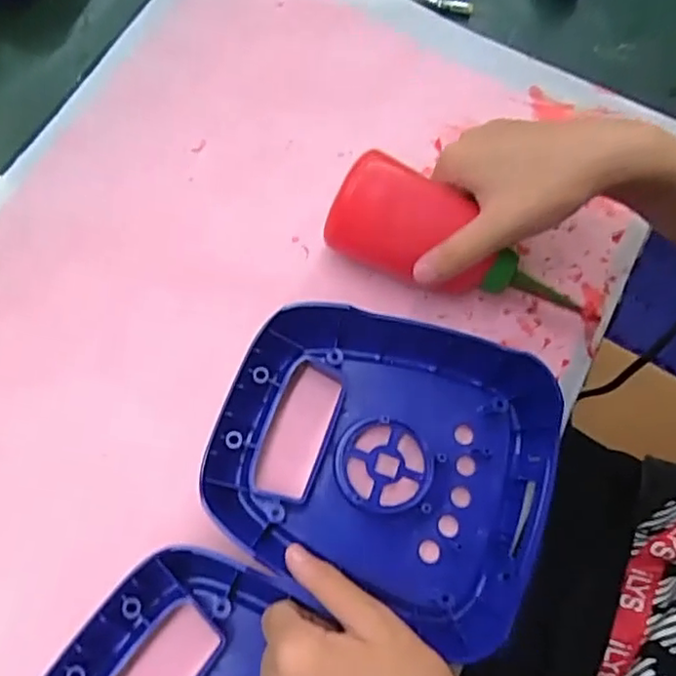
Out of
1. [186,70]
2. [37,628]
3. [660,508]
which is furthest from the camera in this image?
[660,508]

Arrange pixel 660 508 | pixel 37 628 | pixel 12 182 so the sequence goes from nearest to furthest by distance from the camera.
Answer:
pixel 37 628 → pixel 12 182 → pixel 660 508

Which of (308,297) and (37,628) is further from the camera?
(308,297)

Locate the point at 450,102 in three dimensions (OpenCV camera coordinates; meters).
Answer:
(0.080, -0.172, 0.463)

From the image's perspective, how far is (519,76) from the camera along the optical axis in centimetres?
47.5

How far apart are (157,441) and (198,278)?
0.108m

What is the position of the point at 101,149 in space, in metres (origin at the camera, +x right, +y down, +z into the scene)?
(-0.160, -0.128, 0.409)

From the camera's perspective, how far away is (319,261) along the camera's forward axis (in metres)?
0.412

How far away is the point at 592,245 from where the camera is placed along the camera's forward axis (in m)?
0.435

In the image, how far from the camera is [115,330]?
0.396m

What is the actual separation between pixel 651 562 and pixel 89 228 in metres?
0.457

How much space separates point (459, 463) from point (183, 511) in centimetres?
16.6

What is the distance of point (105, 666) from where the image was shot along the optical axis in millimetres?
309

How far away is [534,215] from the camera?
1.139ft

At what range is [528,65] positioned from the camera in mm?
481

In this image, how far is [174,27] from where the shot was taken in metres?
0.455

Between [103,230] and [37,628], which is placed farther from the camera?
[103,230]

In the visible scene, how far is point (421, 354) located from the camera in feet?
1.264

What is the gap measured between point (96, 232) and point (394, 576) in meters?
0.282

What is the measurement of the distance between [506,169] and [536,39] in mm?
210

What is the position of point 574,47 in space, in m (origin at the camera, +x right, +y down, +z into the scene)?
(0.183, -0.228, 0.505)

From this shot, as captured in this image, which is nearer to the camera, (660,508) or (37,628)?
(37,628)

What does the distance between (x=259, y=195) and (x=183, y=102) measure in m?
0.090
